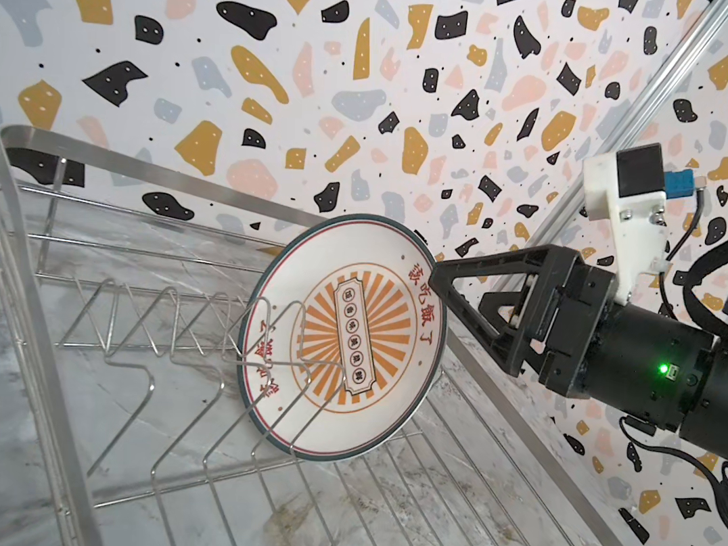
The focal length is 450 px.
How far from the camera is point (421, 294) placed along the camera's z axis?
0.337 metres

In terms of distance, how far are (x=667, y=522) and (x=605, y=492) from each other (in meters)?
0.099

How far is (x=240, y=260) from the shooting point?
55.7cm

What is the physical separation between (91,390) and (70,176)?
26.0 centimetres

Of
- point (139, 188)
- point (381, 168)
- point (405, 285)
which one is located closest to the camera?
point (405, 285)

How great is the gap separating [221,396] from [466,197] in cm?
48.0

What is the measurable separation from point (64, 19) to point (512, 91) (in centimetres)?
48.2

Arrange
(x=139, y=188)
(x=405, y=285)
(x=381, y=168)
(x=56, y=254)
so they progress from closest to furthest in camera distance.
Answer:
(x=405, y=285), (x=56, y=254), (x=139, y=188), (x=381, y=168)

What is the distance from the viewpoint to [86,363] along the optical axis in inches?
14.05

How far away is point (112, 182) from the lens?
541 millimetres

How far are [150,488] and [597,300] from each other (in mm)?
285

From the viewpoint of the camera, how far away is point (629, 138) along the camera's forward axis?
0.734 meters

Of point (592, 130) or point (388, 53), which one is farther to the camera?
point (592, 130)

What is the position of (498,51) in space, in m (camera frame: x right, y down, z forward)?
(0.179, -0.267, 0.599)

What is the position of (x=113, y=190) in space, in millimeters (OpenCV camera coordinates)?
(-242, -73, 545)

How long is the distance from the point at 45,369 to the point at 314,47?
42.0cm

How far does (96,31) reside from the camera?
1.541ft

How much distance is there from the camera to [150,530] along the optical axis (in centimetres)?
28.3

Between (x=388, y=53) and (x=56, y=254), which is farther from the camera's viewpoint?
(x=388, y=53)

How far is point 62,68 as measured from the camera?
47.7cm

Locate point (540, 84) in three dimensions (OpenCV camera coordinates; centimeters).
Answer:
(25.9, -25.4, 65.1)

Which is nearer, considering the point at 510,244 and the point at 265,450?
the point at 265,450

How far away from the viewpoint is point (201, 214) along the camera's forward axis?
23.29 inches
